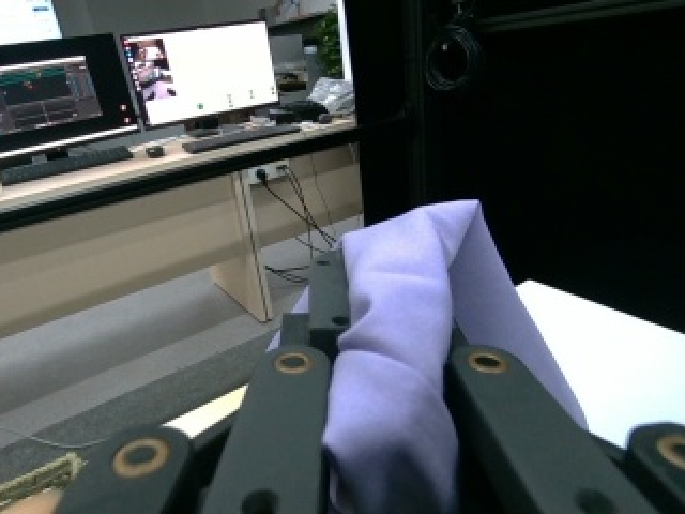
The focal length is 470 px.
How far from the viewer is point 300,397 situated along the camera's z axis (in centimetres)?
6.6

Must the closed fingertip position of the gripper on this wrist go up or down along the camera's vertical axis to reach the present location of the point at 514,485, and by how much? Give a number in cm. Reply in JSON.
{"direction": "down", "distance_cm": 1.9}

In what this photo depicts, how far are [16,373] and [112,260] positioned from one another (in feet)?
2.449

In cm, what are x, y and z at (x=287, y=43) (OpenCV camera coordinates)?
(-60.3, -233.4, 505.1)

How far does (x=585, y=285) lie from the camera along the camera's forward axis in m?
1.285

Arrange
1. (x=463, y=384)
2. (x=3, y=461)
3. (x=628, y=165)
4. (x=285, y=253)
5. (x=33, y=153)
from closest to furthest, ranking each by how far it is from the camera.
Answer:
(x=463, y=384), (x=628, y=165), (x=3, y=461), (x=33, y=153), (x=285, y=253)

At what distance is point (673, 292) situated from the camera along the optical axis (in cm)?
110.6

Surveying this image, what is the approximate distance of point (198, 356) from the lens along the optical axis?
5.871 ft

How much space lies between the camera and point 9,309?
4.546 feet

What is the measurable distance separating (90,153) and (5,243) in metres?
0.527

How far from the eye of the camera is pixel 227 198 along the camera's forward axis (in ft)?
5.546

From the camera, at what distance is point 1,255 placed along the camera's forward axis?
132.6 cm

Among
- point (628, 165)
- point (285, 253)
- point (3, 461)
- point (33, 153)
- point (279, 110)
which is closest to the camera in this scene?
point (628, 165)

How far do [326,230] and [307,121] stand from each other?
45.2 cm

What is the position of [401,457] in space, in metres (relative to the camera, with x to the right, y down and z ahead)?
(0.008, 0.026, 0.061)

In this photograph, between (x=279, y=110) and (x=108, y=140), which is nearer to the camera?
(x=108, y=140)

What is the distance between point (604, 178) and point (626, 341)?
2.342 feet

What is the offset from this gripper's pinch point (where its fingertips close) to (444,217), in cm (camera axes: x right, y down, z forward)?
(2.0, -1.7, 0.0)

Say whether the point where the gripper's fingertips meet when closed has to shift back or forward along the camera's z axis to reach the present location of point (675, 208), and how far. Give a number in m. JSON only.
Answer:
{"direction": "forward", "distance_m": 0.927}

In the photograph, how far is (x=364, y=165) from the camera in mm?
1537

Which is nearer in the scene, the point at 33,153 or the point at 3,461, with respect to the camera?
the point at 3,461

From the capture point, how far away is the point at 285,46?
5042 mm

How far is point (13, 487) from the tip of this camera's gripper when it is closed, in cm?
32.6

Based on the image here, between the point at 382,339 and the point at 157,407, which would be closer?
the point at 382,339

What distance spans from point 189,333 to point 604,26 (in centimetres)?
173.8

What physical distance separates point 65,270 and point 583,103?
1557 mm

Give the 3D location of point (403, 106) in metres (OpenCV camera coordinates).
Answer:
(0.189, -0.473, 1.465)
